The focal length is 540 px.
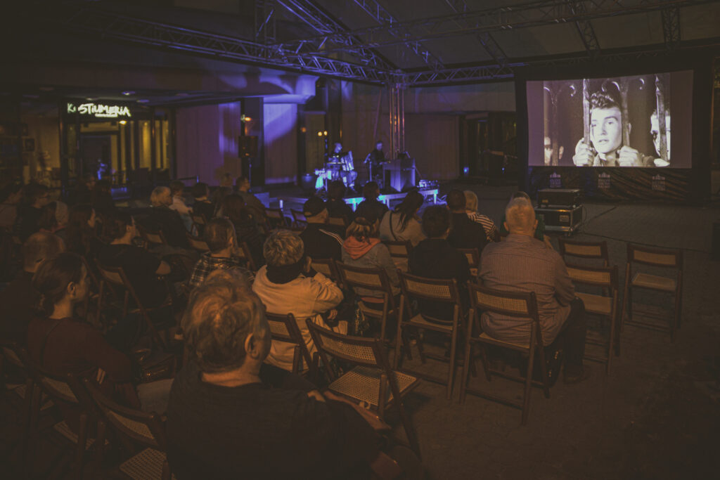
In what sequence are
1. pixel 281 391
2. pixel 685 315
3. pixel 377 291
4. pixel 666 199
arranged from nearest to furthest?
pixel 281 391
pixel 377 291
pixel 685 315
pixel 666 199

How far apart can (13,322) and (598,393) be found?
359 centimetres

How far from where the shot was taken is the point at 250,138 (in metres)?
15.8

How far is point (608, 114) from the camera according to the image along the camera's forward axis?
1400 centimetres

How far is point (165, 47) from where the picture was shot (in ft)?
38.2

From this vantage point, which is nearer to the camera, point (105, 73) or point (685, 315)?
point (685, 315)

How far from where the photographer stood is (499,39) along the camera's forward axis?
46.3 ft

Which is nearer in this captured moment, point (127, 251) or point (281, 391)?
point (281, 391)

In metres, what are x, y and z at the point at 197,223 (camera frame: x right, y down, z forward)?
(-2.17, -0.22, 7.18)

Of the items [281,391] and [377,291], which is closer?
[281,391]

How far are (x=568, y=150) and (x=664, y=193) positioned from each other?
2616 millimetres

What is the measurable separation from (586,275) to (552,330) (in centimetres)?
79

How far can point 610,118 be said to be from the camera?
1399 cm

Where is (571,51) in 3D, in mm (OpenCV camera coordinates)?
(5554, -4937, 14125)

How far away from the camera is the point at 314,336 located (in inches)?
106

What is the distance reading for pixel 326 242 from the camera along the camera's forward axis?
4.75 meters

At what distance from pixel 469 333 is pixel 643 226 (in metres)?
8.63

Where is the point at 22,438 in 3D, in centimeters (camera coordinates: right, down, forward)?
(-178, 105, 284)

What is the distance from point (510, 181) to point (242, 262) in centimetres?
1632

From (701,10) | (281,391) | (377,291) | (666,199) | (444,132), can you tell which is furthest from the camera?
(444,132)

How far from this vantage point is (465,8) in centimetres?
1261

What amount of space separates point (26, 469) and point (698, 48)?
1486 centimetres

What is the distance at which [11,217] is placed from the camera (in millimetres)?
7137
